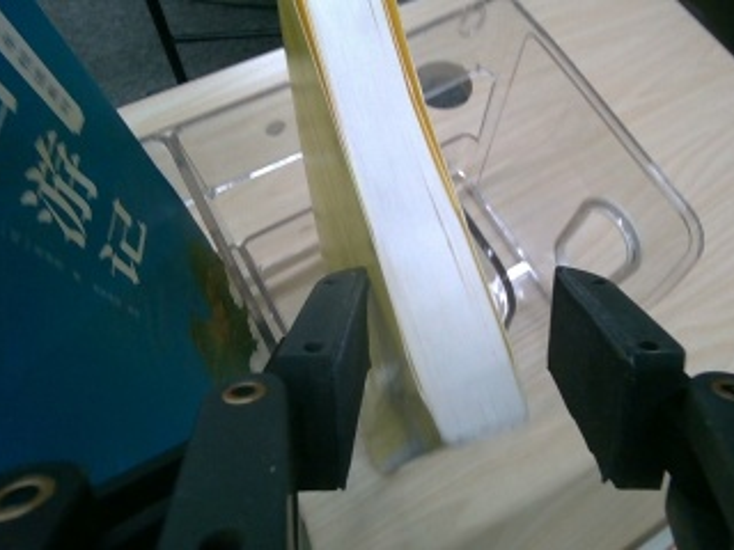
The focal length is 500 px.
range to the spot at pixel (553, 138):
231 millimeters
range to the yellow-covered book at (432, 285):
119 millimeters
the blue book at (51, 262) ↔ the yellow-covered book at (432, 285) distance:
94 millimeters
the blue book at (51, 262) camera range:
130 millimeters
the spot at pixel (3, 120) range from camera:
118 millimeters
larger camera distance the spot at pixel (707, 360) or the spot at pixel (232, 33):
the spot at pixel (232, 33)
the spot at pixel (381, 505)/the spot at pixel (723, 260) farther from lens:
the spot at pixel (723, 260)
